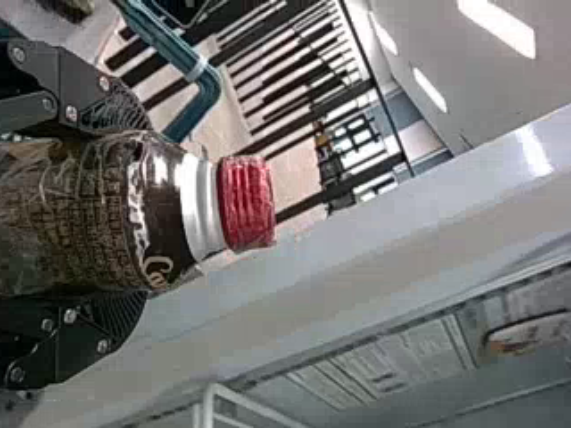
shallower of the surface at (132, 166) and the surface at (436, 246)	The surface at (132, 166).
shallower of the surface at (120, 204) and the surface at (368, 280)	The surface at (120, 204).
shallower of the surface at (543, 314) and the surface at (140, 282)	The surface at (140, 282).
depth of the surface at (211, 125)	224 centimetres.
Euclidean the surface at (368, 280)–the surface at (211, 125)	213 centimetres.
